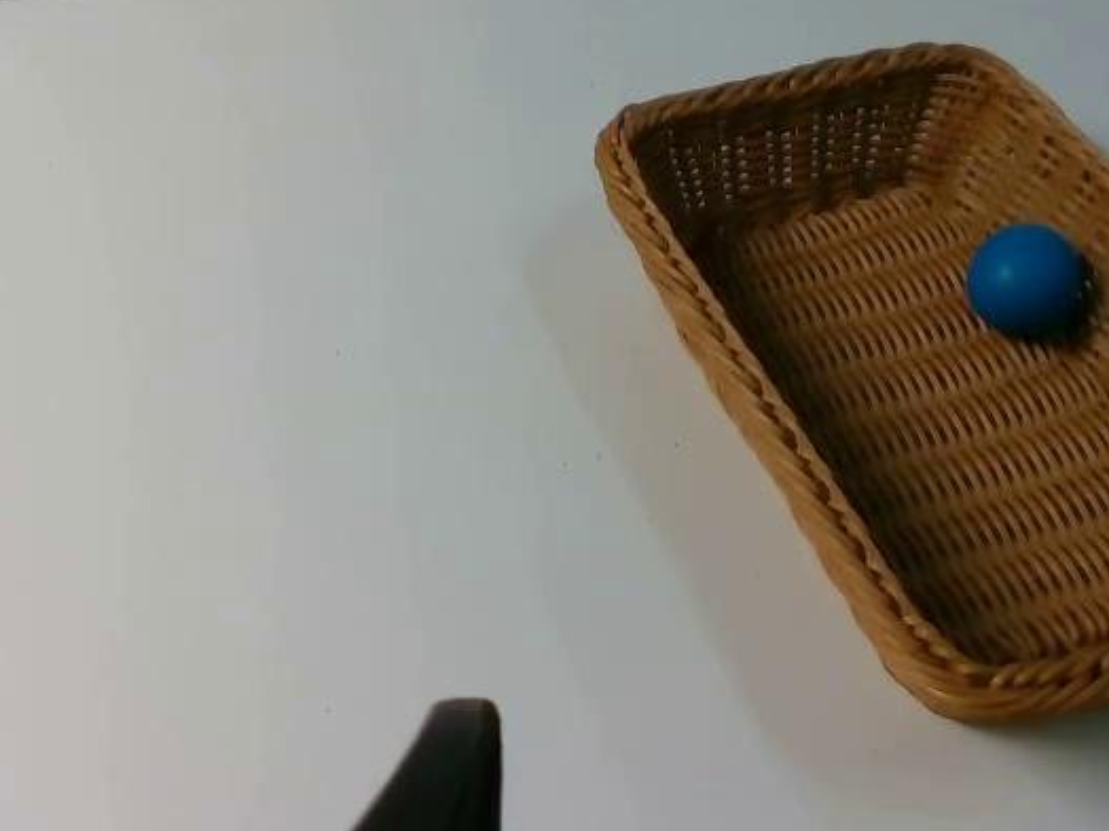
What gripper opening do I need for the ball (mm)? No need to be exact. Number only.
49
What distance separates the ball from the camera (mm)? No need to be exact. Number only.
504
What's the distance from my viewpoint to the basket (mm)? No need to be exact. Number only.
434
